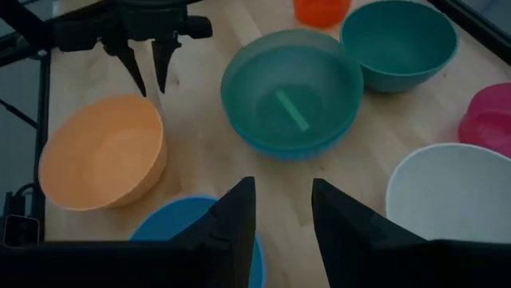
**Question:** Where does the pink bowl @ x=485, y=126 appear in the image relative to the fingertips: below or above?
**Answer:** Above

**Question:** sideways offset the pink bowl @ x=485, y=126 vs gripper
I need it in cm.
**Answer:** Right: 29.3 cm

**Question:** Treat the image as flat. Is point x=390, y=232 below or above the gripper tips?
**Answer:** Below

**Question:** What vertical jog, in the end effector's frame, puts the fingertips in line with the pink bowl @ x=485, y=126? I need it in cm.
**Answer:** Down: 4.1 cm

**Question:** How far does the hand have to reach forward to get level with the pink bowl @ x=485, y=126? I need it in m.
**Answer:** 0.237 m

